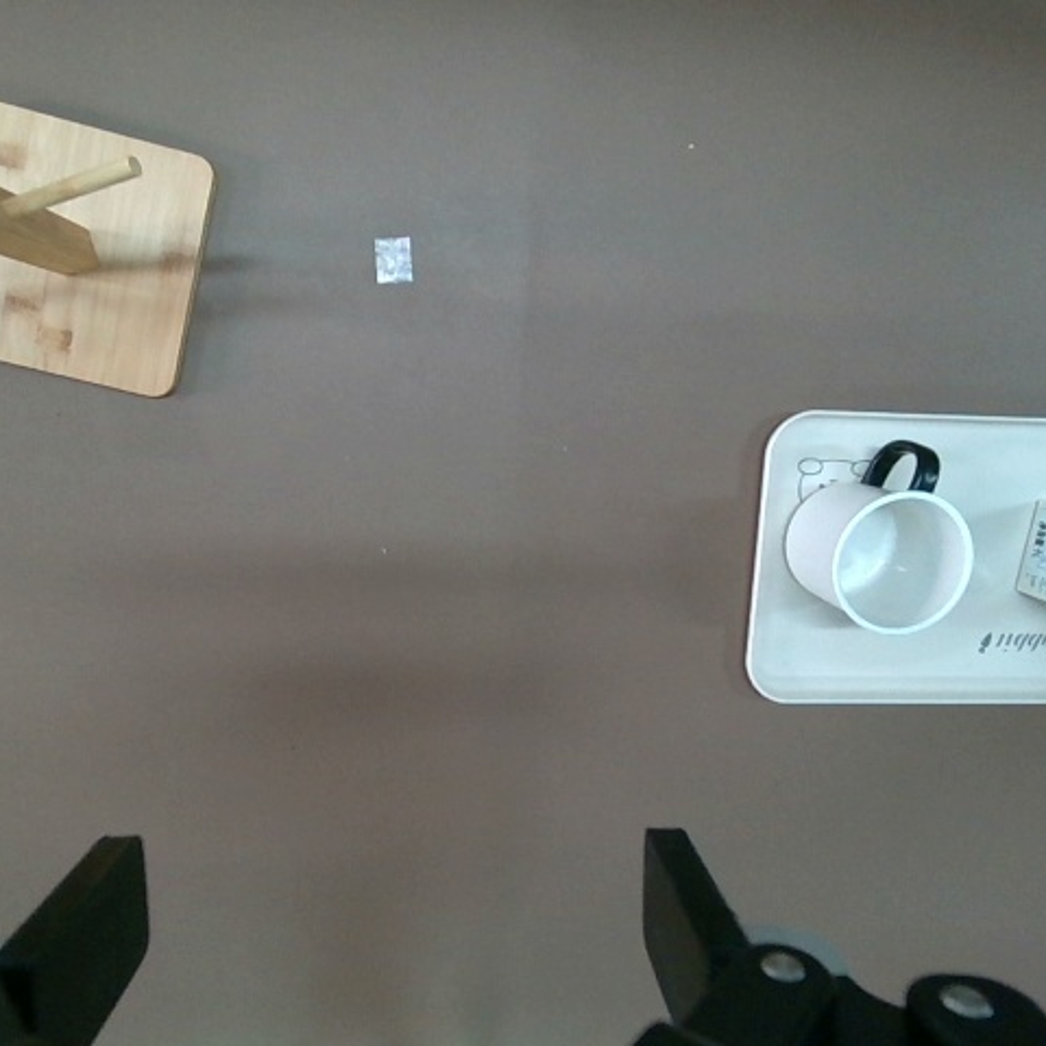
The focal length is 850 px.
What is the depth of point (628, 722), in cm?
64.1
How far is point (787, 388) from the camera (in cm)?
60.5
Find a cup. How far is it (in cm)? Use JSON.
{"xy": [879, 554], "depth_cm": 63.0}
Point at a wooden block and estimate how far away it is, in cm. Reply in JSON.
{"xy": [110, 327], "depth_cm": 56.2}
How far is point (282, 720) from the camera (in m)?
0.624
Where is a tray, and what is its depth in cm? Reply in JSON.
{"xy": [1001, 648], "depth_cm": 65.0}
